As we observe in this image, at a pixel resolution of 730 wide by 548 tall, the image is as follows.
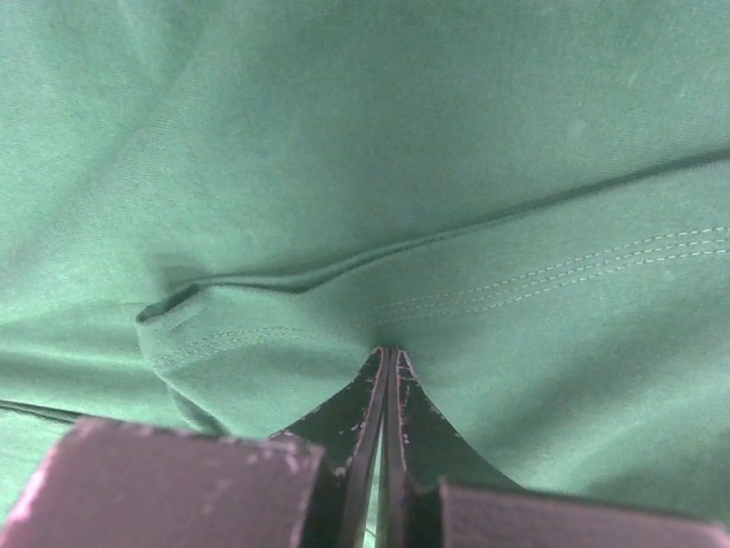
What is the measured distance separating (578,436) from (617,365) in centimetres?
3.3

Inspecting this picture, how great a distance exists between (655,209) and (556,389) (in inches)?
2.65

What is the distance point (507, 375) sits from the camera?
0.154 m

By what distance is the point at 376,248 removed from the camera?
143 millimetres

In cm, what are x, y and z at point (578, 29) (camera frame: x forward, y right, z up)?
(10.4, 5.0, 6.0)

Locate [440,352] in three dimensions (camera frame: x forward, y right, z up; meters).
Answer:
(0.152, 0.025, -0.022)

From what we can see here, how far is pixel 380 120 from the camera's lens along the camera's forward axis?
0.400 feet

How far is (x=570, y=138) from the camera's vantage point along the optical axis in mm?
119

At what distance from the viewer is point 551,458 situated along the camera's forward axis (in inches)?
6.55

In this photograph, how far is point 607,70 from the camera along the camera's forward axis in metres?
0.110

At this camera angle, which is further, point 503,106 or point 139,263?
point 139,263

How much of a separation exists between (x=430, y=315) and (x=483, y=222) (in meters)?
0.035

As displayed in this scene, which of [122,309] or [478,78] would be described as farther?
[122,309]

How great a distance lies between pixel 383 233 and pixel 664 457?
13.6 centimetres

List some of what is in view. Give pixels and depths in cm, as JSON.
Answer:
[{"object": "green t-shirt", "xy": [456, 114], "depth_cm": 11.9}]

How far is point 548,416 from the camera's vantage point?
0.528 feet

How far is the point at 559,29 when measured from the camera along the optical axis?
105 mm
